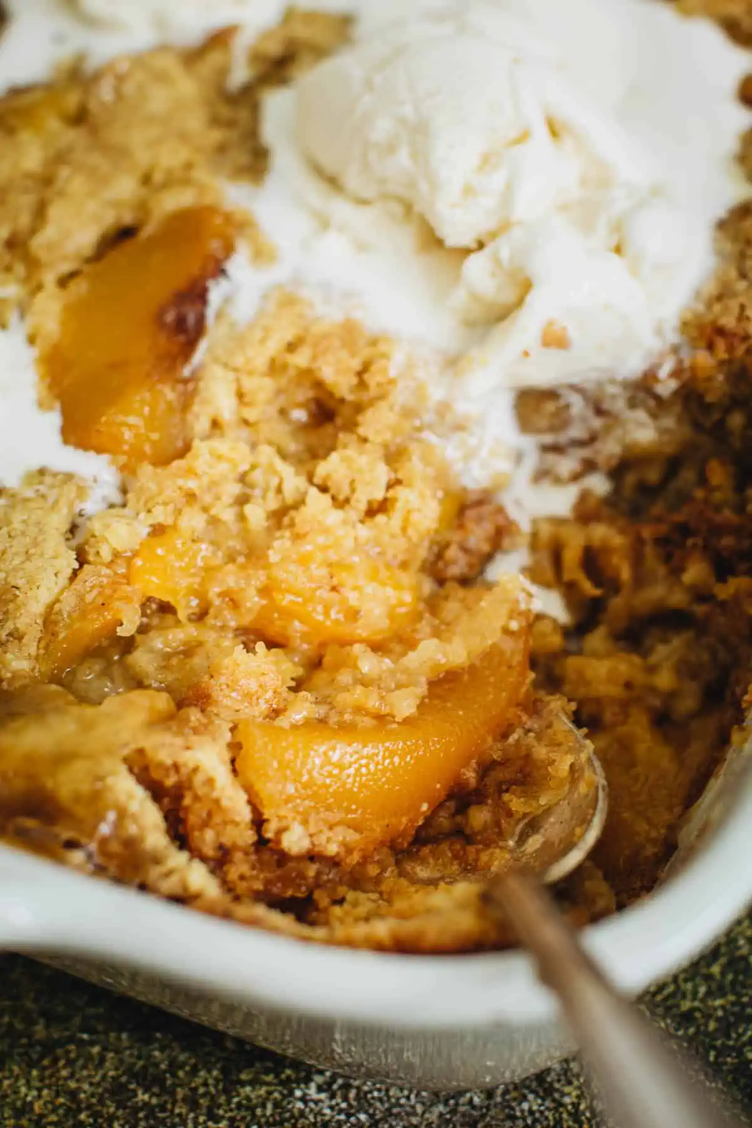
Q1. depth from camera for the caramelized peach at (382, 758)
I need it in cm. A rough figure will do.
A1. Approx. 28 centimetres

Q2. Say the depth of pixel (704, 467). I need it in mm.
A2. Approx. 344 millimetres

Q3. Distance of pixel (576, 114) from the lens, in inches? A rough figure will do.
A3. Approx. 14 inches

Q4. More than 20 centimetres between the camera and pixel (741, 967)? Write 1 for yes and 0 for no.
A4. 1

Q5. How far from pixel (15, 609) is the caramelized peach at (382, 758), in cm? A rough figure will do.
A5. Approx. 7 centimetres

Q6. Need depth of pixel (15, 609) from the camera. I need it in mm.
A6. Approx. 297 millimetres

